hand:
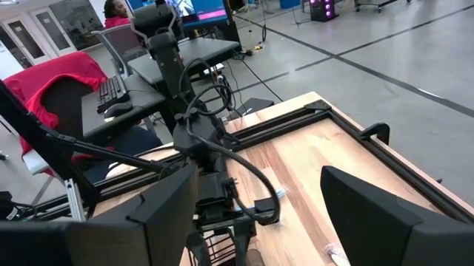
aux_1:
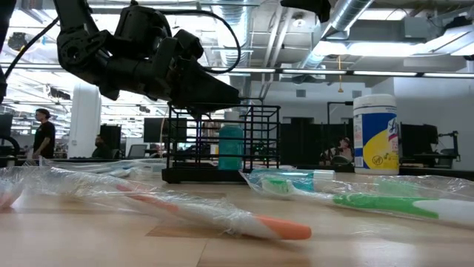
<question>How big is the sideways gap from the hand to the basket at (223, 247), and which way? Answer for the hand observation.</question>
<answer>1.5 inches left</answer>
